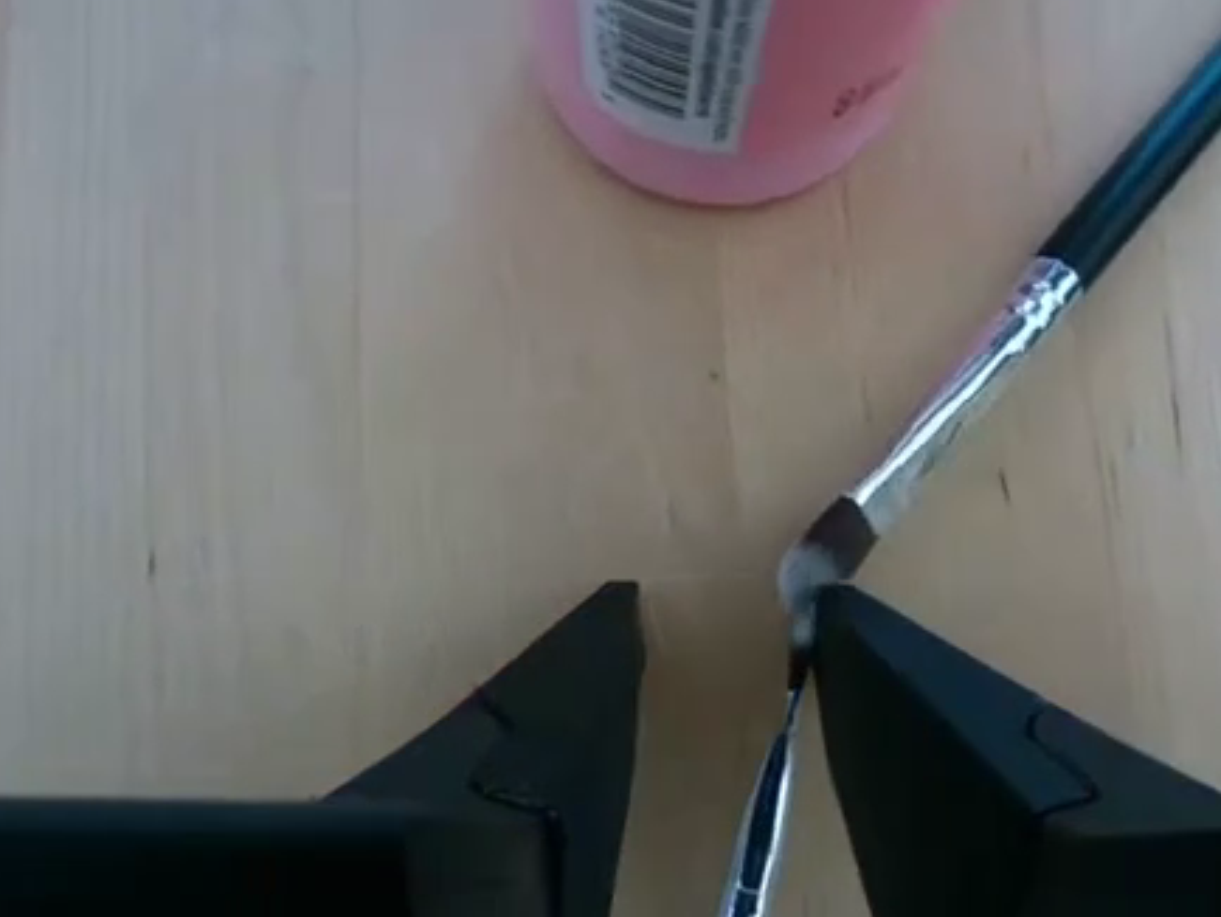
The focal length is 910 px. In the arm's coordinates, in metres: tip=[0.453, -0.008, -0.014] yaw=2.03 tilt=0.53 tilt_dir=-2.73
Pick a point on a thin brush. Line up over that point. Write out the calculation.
Thin brush: at (755, 825)
Where the gripper would land: (723, 623)
Offset right in the picture ≈ 0.002 m
Offset up in the picture ≈ -0.021 m
Picture right, in the arm's axes = (cos(yaw), sin(yaw)) = (cos(2.03), sin(2.03)) = (-0.443, 0.896)
Picture up, in the arm's axes = (-sin(yaw), cos(yaw)) = (-0.896, -0.443)
Move = offset right × picture right + offset up × picture up = 0.002 × (-0.443, 0.896) + (-0.021) × (-0.896, -0.443) = (0.018, 0.011) m
Target = tip + move = (0.453, -0.008) + (0.018, 0.011) = (0.471, 0.003) m
Length of the move = √(0.018² + 0.011²) = 0.021 m
Lined up before moving (within 0.02 m)? 0.021 ≥ 0.02, so no
